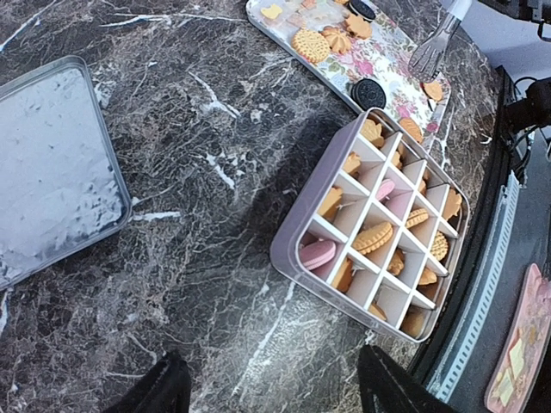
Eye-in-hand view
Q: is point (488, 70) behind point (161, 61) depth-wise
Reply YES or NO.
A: YES
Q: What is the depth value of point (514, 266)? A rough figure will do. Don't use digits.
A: forty-one centimetres
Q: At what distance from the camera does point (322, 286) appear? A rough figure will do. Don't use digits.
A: twenty-three centimetres
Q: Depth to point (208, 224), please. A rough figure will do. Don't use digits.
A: twenty-six centimetres
